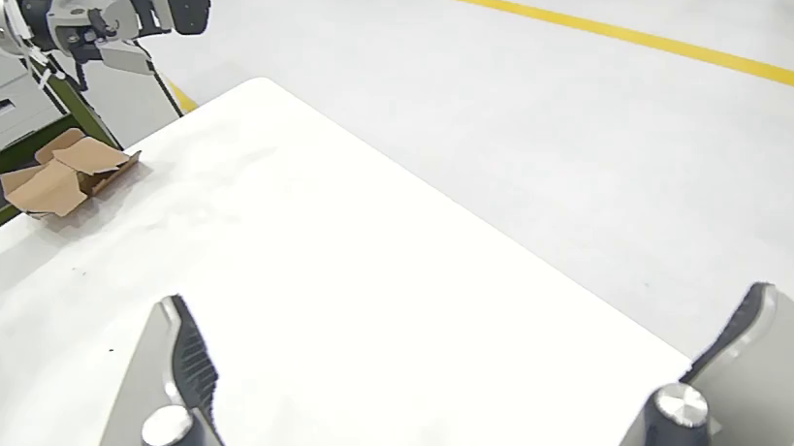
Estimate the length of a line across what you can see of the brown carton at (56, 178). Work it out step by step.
Actual size ≈ 13.4 cm
Opposite edges: (16, 207), (106, 144)
Size in pixels = sqrt((106 - 16)^2 + (207 - 144)^2) = 110 px
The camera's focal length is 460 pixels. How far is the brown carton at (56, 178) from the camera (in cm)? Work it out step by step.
Depth = focal length * actual size / size in pixels = 460 * 13.4 / 110 = 56.0 cm
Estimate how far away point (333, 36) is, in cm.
223.6
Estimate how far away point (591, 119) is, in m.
1.521
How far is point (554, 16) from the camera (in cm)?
203.1
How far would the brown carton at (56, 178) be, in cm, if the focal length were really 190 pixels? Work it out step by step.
Depth = focal length * actual size / size in pixels = 190 * 13.4 / 110 = 23.1 cm
